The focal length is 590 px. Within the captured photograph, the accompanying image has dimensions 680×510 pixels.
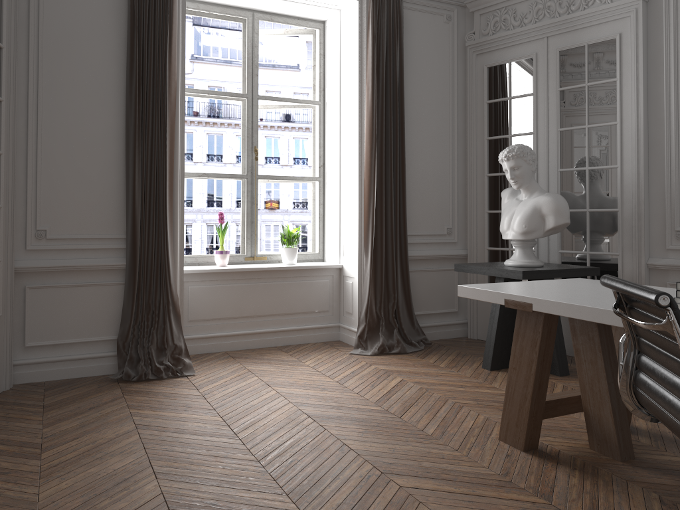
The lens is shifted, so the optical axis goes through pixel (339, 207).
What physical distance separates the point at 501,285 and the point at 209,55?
620 centimetres

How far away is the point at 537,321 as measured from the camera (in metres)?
2.69

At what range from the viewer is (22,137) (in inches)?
156

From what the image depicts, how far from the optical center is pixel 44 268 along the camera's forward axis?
3.96 m

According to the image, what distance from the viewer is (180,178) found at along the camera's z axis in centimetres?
440

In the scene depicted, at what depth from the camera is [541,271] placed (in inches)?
160

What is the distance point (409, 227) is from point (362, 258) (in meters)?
0.56

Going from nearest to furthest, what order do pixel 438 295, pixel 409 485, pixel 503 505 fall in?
pixel 503 505
pixel 409 485
pixel 438 295

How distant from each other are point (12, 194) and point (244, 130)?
7.07 feet

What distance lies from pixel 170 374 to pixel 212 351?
793mm

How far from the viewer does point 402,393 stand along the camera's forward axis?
370 cm

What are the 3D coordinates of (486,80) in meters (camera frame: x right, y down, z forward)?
(1.34, -1.16, 5.36)

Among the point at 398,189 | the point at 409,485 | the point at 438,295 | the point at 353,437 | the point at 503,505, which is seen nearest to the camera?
the point at 503,505

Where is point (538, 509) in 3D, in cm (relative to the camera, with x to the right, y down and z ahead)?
(75, 114, 222)

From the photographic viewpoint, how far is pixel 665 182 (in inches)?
168

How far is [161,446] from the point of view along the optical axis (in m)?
2.82

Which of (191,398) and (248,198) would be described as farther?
(248,198)

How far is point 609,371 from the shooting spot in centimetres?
274

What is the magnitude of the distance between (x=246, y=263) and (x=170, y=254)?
115cm

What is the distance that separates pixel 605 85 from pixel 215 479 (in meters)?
3.92

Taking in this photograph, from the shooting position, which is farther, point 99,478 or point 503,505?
point 99,478

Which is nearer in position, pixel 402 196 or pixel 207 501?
pixel 207 501

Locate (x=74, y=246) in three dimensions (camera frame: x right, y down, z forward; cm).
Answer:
(-185, 27, 407)
